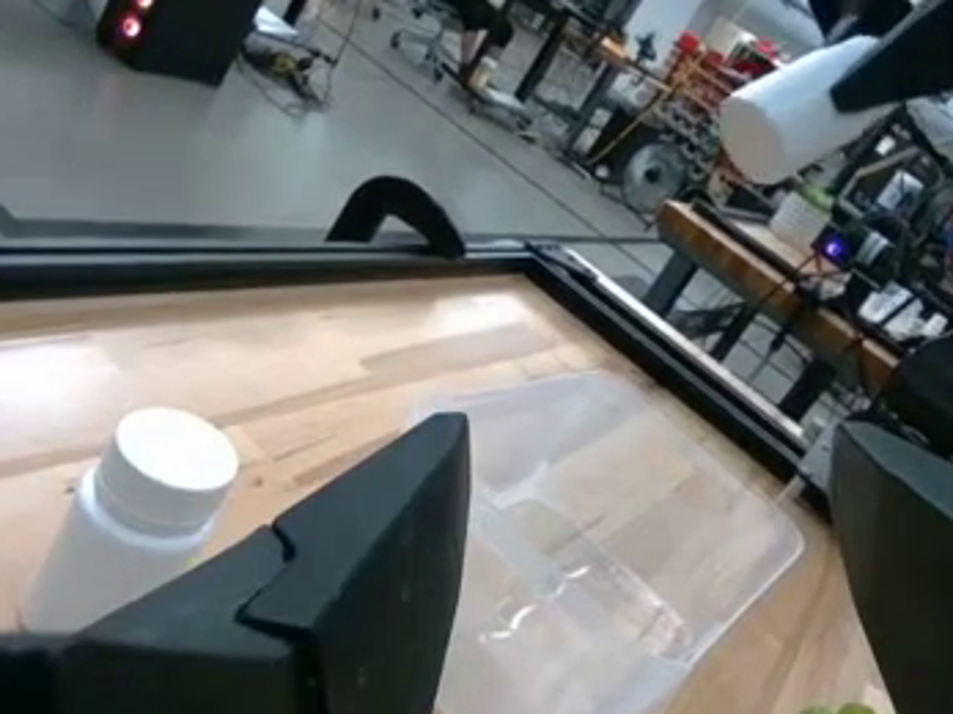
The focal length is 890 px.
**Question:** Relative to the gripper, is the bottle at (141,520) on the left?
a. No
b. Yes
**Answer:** b. Yes

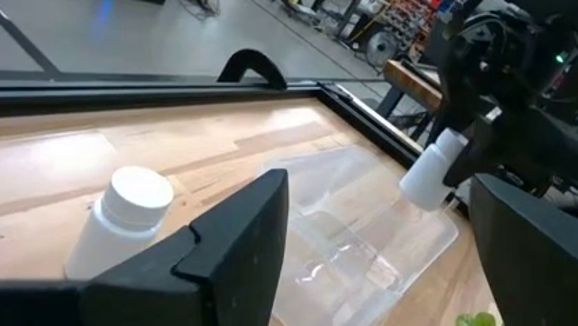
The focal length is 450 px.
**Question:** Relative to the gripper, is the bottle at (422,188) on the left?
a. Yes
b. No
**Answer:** b. No

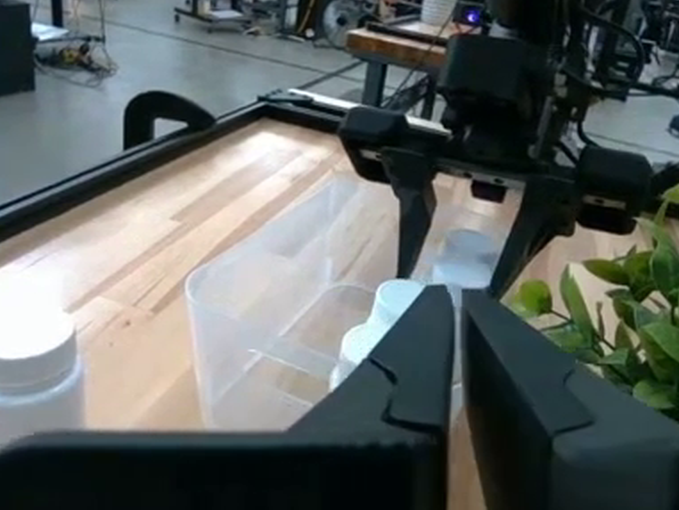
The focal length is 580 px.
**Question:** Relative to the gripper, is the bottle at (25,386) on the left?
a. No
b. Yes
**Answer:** b. Yes

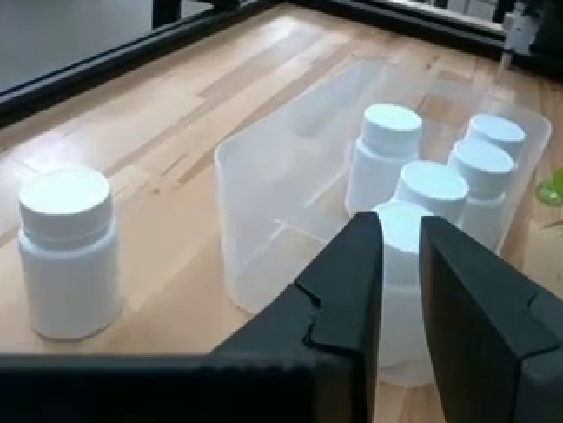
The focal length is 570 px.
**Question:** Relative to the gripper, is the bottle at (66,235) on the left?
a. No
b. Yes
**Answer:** b. Yes

